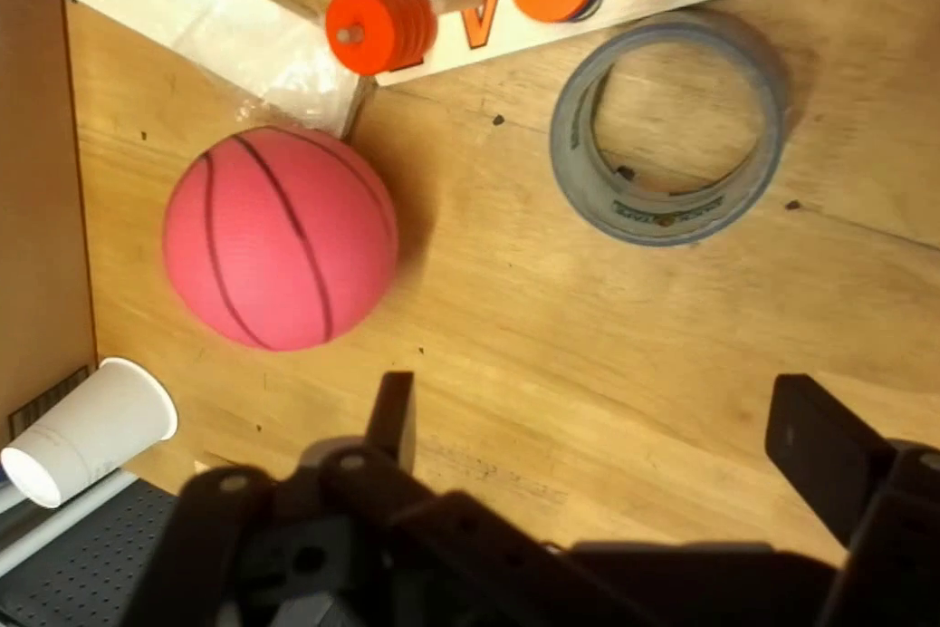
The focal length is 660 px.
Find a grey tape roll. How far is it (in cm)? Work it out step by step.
Location: (673, 220)
Edge pixels: (614, 39), (734, 220)
Size in pixels = √((734 - 614)² + (220 - 39)²) = 217 px
Actual size ≈ 8.6 cm
Depth = focal length × actual size / size in pixels = 660 × 8.6 / 217 = 26.2 cm
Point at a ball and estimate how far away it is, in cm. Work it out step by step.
Location: (279, 217)
Edge pixels: (164, 228), (397, 250)
Size in pixels = √((397 - 164)² + (250 - 228)²) = 234 px
Actual size ≈ 11.1 cm
Depth = focal length × actual size / size in pixels = 660 × 11.1 / 234 = 31.3 cm
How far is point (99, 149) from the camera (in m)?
0.47
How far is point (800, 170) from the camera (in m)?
0.29
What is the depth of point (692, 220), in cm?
28.2
